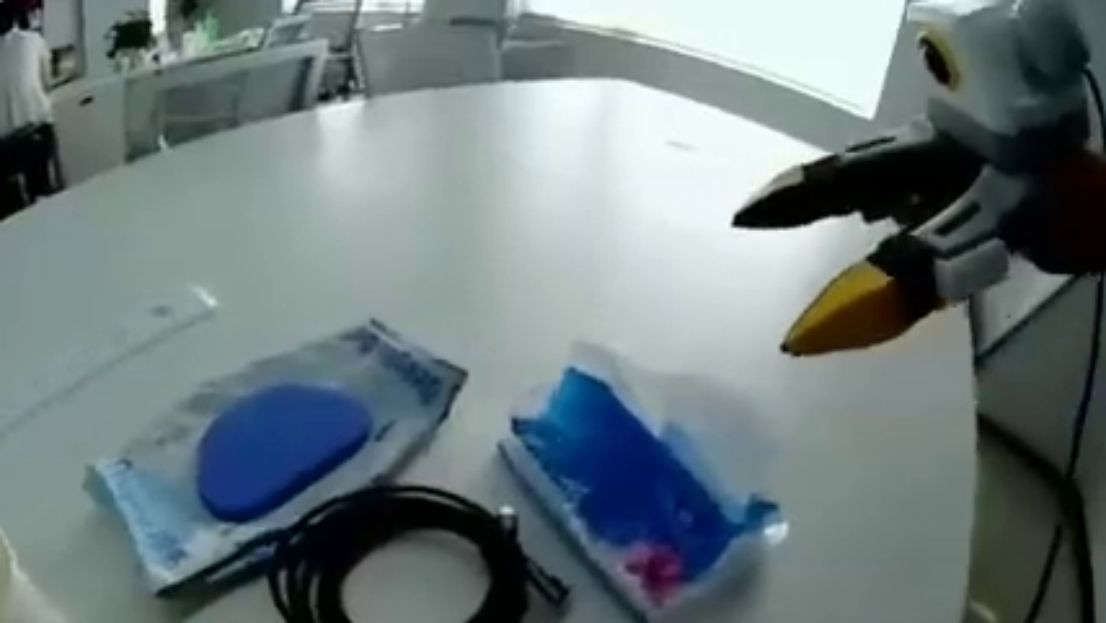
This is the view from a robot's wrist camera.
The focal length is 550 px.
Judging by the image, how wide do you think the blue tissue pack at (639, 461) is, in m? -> Roughly 0.146 meters
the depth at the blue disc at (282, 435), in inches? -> Roughly 10.8 inches
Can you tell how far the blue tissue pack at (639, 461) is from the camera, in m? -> Roughly 0.281 meters
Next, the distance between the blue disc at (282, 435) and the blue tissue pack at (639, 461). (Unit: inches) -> Roughly 7.7 inches
